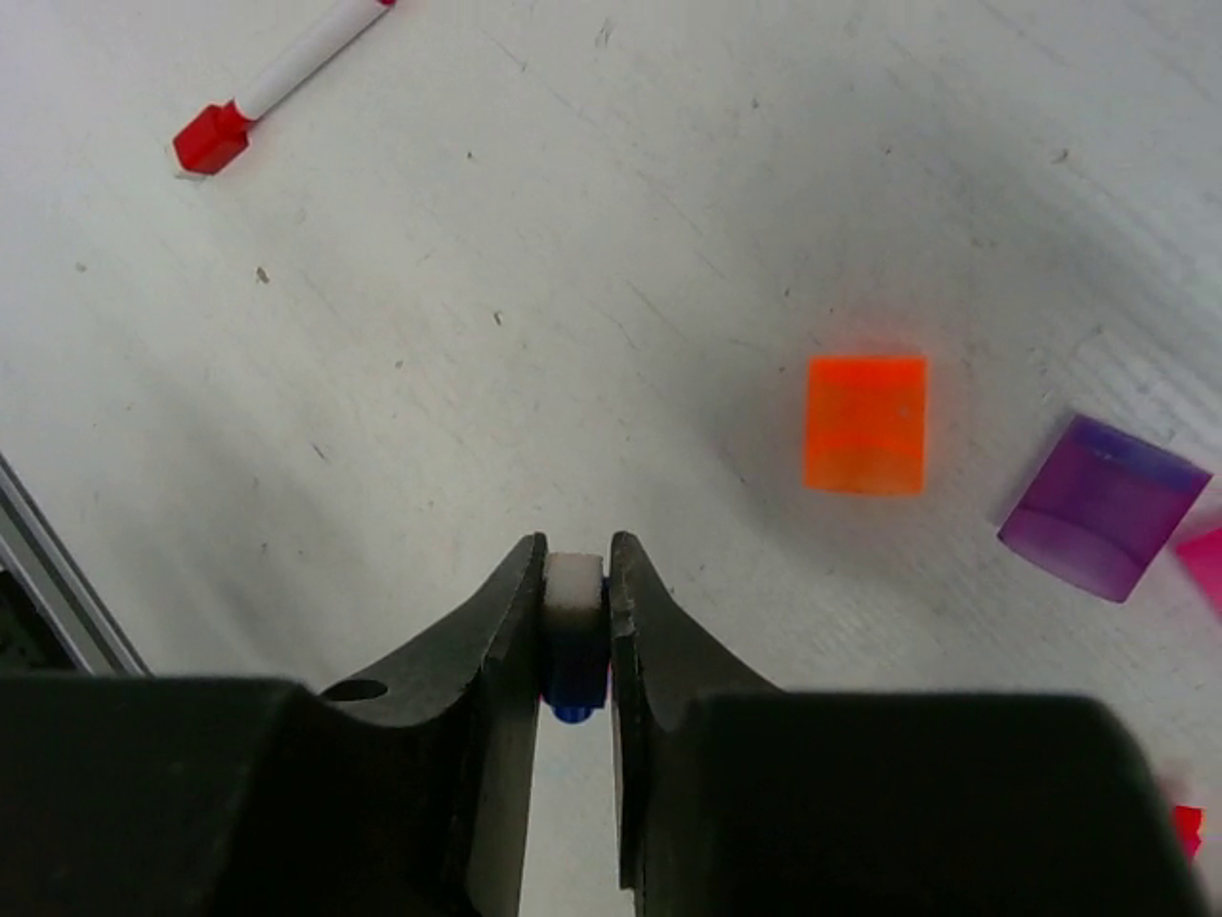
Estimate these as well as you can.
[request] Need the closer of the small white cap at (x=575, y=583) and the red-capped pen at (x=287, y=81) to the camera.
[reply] The small white cap
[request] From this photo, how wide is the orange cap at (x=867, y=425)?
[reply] 1.0 inches
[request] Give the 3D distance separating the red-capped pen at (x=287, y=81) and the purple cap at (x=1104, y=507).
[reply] 10.3 inches
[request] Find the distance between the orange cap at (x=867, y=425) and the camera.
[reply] 6.6 inches
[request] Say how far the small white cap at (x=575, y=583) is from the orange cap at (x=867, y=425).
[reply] 3.1 inches
